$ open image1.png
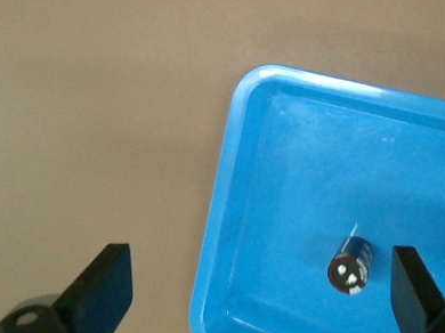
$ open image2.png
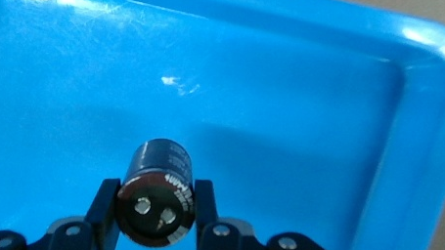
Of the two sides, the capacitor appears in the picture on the left.
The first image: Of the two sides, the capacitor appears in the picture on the right.
